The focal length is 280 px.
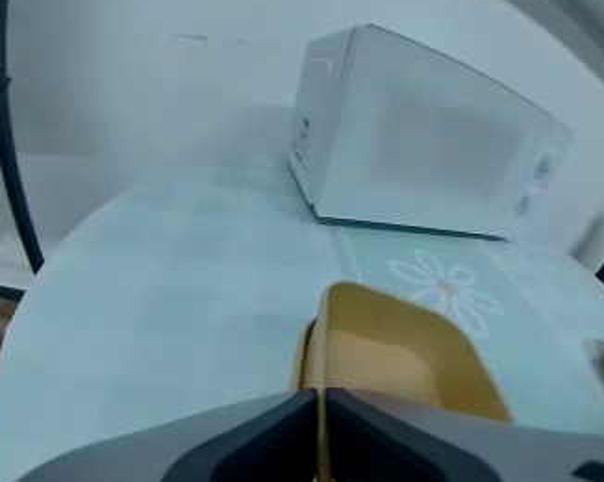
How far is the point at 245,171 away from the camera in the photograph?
512 millimetres

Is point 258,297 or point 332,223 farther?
point 332,223

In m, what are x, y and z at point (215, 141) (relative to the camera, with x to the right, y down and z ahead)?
(-0.222, -0.256, 0.689)

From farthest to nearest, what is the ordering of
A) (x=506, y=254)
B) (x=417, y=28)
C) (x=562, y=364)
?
(x=417, y=28) → (x=506, y=254) → (x=562, y=364)

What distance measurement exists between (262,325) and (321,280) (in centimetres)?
8.9

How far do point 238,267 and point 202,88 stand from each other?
1.804 ft

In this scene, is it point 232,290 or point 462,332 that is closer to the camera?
point 462,332

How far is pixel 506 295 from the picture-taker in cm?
33.4

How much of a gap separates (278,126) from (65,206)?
27.01 inches

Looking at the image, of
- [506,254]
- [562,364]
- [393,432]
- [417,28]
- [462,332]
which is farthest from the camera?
[417,28]

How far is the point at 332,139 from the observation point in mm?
325

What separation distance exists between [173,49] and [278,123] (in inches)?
12.37

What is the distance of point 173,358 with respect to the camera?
183mm

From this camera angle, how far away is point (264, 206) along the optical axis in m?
0.408

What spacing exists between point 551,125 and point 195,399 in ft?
1.956

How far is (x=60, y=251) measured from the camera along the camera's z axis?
24.5 centimetres

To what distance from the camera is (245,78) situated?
2.029 ft

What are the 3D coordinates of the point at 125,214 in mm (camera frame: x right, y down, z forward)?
(-224, -35, 323)

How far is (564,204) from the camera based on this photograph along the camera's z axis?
0.902 m

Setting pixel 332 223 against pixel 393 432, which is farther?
pixel 332 223

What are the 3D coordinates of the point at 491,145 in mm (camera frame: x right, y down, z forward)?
(281, -145, 356)

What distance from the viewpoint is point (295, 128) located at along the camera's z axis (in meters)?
0.518

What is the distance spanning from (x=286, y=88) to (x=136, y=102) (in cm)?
37.7
